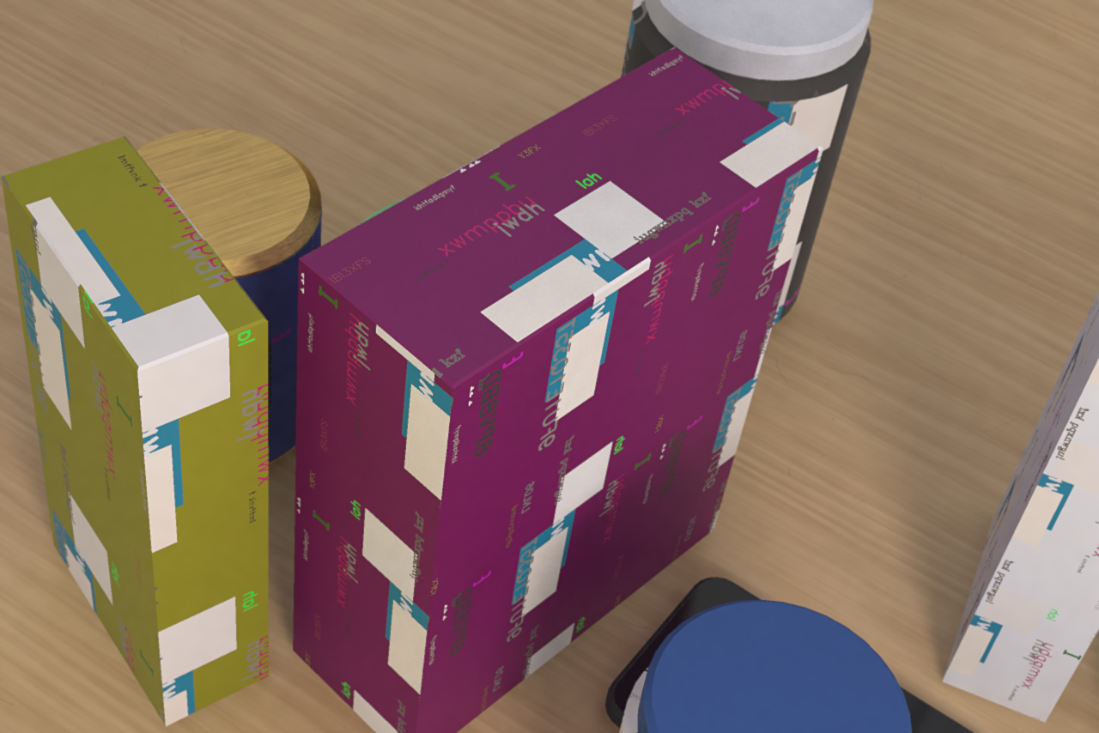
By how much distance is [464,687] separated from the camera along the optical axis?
595mm

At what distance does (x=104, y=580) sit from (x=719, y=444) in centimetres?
21.2

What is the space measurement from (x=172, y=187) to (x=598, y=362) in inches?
7.12

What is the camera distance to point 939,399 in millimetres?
744

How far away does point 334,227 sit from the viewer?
2.535 feet

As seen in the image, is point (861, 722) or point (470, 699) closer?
point (861, 722)

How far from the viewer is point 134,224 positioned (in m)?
0.512

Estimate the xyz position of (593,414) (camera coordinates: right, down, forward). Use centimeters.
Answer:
(1.3, 1.4, 54.1)

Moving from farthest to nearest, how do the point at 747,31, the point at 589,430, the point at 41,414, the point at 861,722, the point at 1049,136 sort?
the point at 1049,136 → the point at 747,31 → the point at 41,414 → the point at 589,430 → the point at 861,722

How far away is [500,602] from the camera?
574 mm

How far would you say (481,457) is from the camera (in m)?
0.502

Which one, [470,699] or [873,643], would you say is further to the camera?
[873,643]

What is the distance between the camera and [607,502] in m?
0.590

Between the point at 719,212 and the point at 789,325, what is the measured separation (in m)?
0.248

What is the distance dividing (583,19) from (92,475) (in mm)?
417

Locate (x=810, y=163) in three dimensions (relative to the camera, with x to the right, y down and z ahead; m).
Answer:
(0.078, -0.061, 0.548)

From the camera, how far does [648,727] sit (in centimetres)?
48.3
